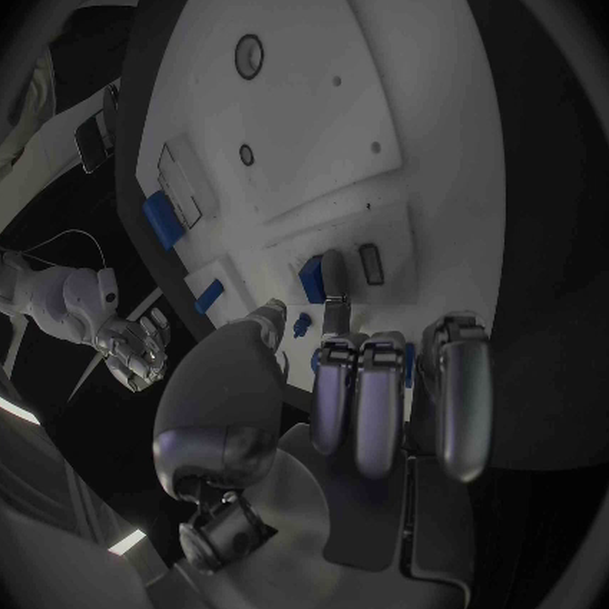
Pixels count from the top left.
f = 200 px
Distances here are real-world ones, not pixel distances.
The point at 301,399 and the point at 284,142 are 36cm apart.
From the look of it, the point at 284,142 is 10cm from the camera.
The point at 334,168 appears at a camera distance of 9cm.
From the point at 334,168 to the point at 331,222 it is 3cm.
